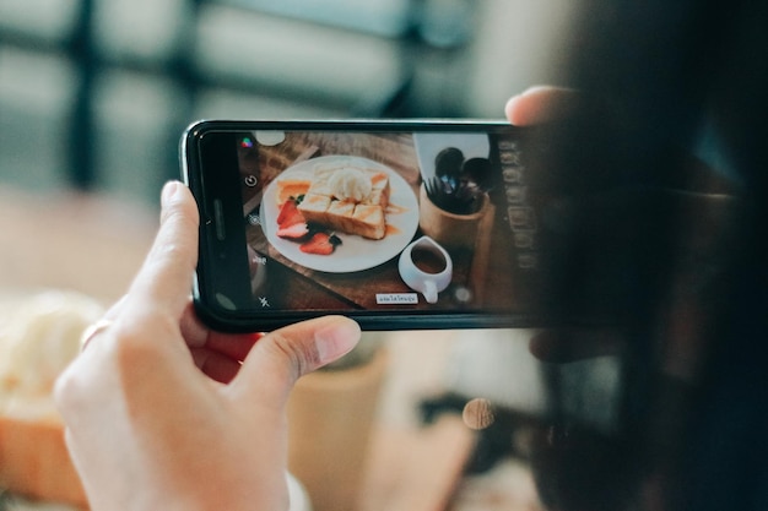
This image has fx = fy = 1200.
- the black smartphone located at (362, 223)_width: 2.7 in
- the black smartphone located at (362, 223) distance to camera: 15.6 in
